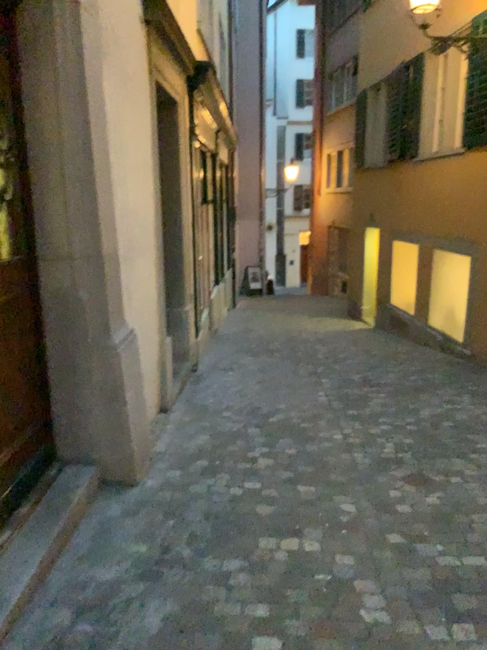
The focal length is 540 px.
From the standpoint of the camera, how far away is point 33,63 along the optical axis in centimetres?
248

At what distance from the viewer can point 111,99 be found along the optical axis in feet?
10.7

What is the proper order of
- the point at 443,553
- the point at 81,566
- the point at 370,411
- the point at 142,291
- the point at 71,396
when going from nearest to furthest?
the point at 81,566 → the point at 443,553 → the point at 71,396 → the point at 142,291 → the point at 370,411

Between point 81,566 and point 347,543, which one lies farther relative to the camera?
point 347,543

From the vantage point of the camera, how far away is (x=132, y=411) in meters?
3.01

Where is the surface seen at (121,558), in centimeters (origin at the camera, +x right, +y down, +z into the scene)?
(-51, 102, 229)

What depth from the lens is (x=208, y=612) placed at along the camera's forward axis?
1.98 metres

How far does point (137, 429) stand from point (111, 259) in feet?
3.14

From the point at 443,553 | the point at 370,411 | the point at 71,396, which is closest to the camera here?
the point at 443,553

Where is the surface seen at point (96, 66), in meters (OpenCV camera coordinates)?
(-0.72, -1.24, 2.67)

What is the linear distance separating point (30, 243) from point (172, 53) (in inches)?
103

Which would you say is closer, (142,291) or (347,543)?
(347,543)

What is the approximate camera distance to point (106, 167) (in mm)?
2797

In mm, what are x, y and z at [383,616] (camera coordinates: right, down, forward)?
(518, 1101, 1996)

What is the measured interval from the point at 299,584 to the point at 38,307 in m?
1.73

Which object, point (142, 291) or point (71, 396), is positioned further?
point (142, 291)

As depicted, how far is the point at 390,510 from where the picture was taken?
2.84m

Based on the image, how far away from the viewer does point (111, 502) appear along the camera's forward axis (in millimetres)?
2779

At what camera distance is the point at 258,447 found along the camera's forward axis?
369 cm

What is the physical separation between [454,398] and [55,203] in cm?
391

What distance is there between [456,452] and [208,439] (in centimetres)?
170

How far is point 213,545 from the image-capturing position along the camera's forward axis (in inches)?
95.3

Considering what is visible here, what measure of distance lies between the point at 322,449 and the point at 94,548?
1.79 meters
